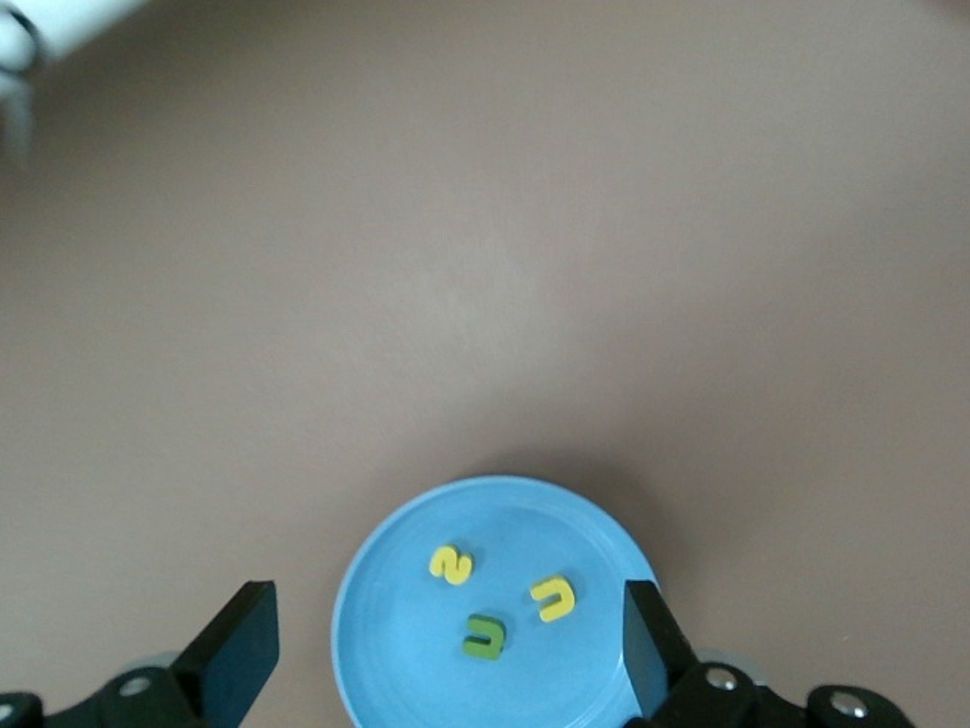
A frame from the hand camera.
[request] How much more forward travel do the fingers need to be level with the green arch?
[reply] ~190 millimetres
[request] What planar move lines the claw up with the green arch, no forward motion?
[reply] right 8 millimetres, then down 120 millimetres
